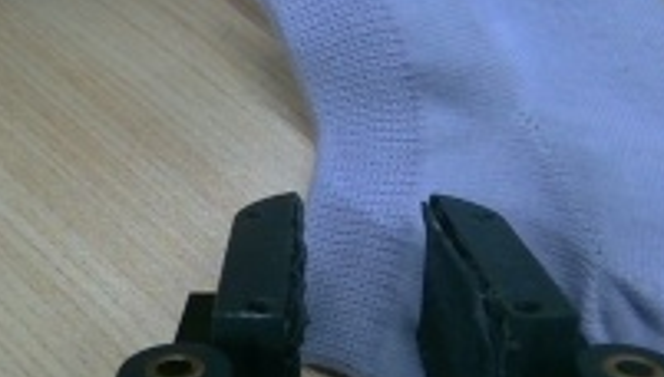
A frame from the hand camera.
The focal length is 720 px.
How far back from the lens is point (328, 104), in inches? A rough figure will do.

5

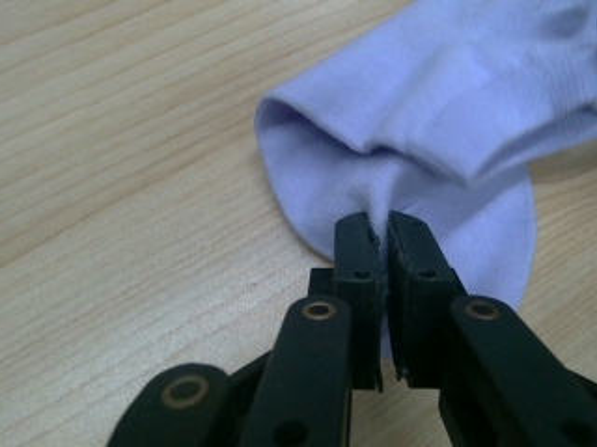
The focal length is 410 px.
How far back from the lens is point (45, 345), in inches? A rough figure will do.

4

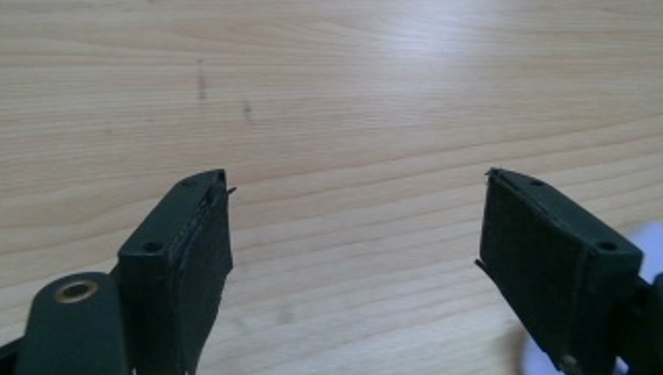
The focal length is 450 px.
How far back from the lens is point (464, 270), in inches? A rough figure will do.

7

